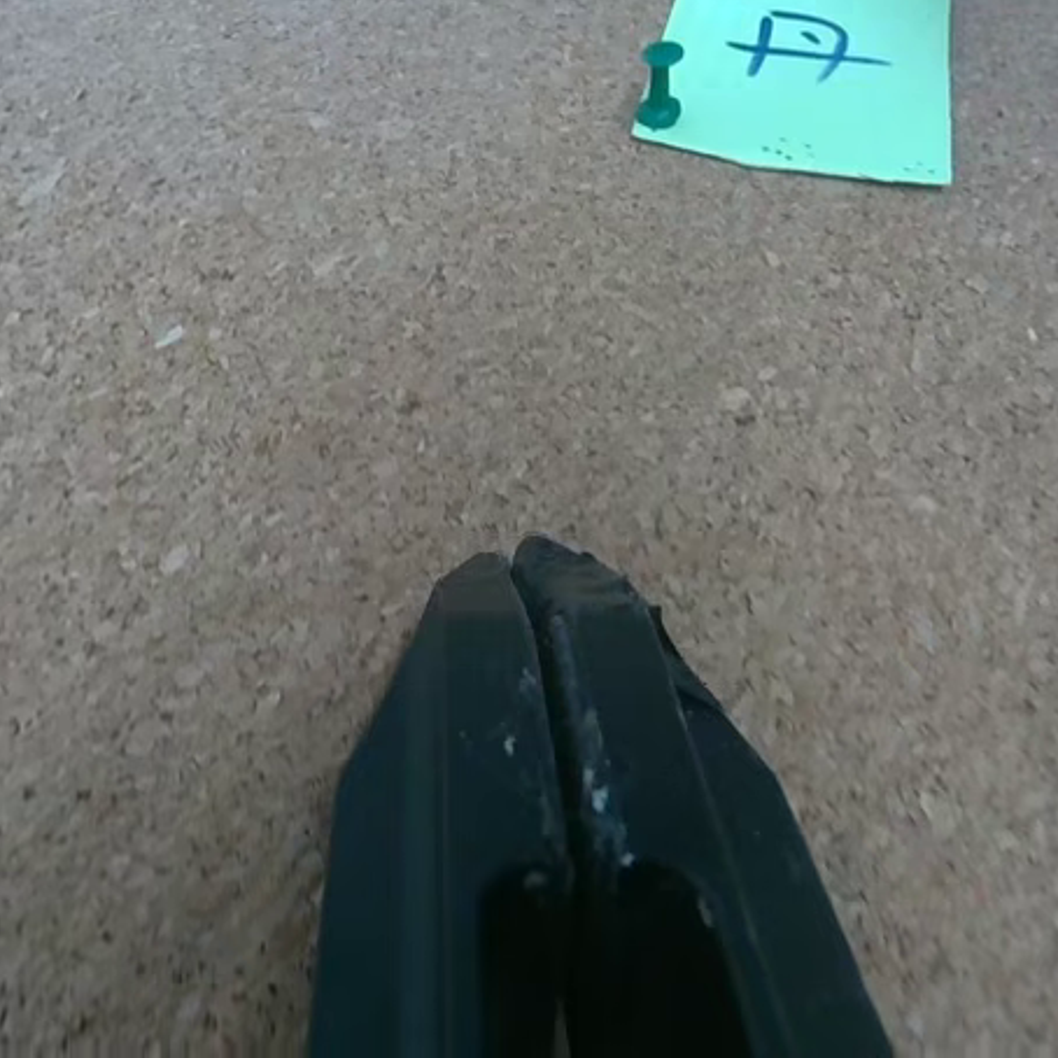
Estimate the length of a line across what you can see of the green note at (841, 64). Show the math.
Real size ≈ 5.3 cm
Opposite edges: (665, 37), (946, 81)
Size in the image = √((946 − 665)² + (81 − 37)²) = 284 px
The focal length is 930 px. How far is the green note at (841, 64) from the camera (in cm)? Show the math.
Depth = focal length × real size / size in the image = 930 × 5.3 / 284 = 17.4 cm
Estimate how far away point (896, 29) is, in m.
0.180
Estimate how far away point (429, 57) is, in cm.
16.8
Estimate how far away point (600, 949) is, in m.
0.060
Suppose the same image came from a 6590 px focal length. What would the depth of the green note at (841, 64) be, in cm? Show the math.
Depth = focal length × real size / size in the image = 6590 × 5.3 / 284 = 123.0 cm
